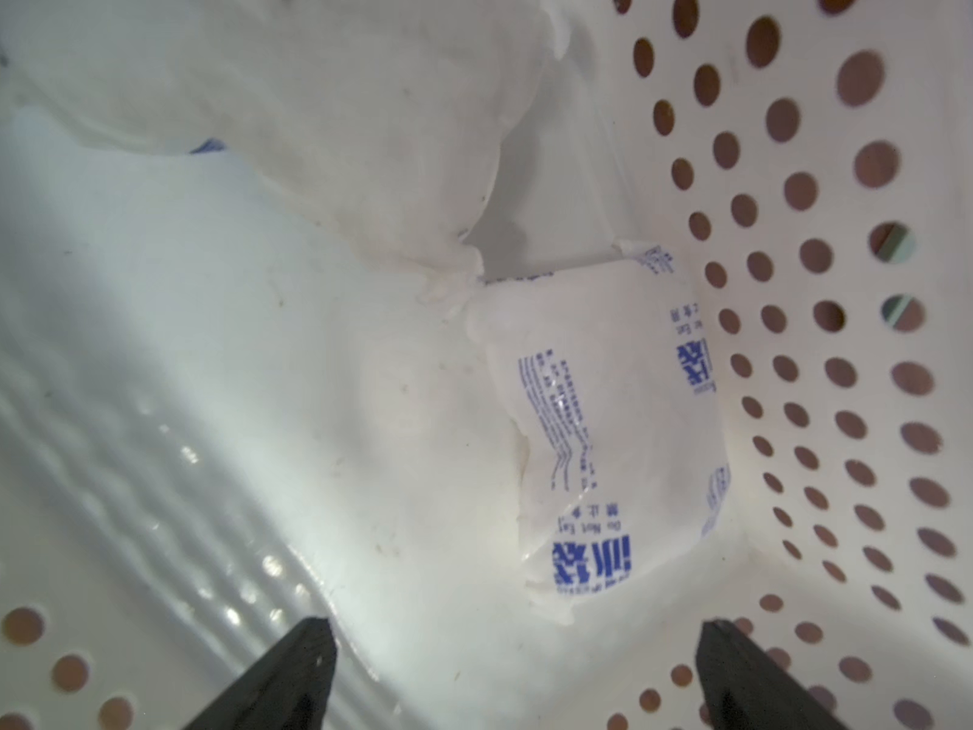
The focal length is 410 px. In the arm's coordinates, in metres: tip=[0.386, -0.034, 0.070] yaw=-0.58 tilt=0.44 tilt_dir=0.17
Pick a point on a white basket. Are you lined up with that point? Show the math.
White basket: pixel (817, 379)
Where the gripper would land: (472, 532)
Offset right in the picture ≈ 0.087 m
Offset up in the picture ≈ 0.050 m
Picture right, in the arm's axes = (cos(yaw), sin(yaw)) = (cos(-0.58), sin(-0.58)) = (0.836, -0.548)
Picture up, in the arm's axes = (-sin(yaw), cos(yaw)) = (0.548, 0.836)
Move = offset right · picture right + offset up · picture up = 0.087 · (0.836, -0.548) + 0.050 · (0.548, 0.836) = (0.100, -0.006) m
New position = tip + move = (0.386, -0.034) + (0.100, -0.006) = (0.486, -0.040) m
Length of the move = √(0.100² + (-0.006)²) = 0.100 m
Lined up (within 0.02 m)? 0.100 ≥ 0.02, so no
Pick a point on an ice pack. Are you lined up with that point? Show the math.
Ice pack: pixel (615, 455)
Where the gripper would land: (472, 532)
Offset right in the picture ≈ 0.034 m
Offset up in the picture ≈ 0.030 m
Picture right, in the arm's axes = (cos(yaw), sin(yaw)) = (cos(-0.58), sin(-0.58)) = (0.836, -0.548)
Picture up, in the arm's axes = (-sin(yaw), cos(yaw)) = (0.548, 0.836)
Move = offset right · picture right + offset up · picture up = 0.034 · (0.836, -0.548) + 0.030 · (0.548, 0.836) = (0.045, 0.006) m
New position = tip + move = (0.386, -0.034) + (0.045, 0.006) = (0.431, -0.028) m
Length of the move = √(0.045² + 0.006²) = 0.045 m
Lined up (within 0.02 m)? 0.045 ≥ 0.02, so no
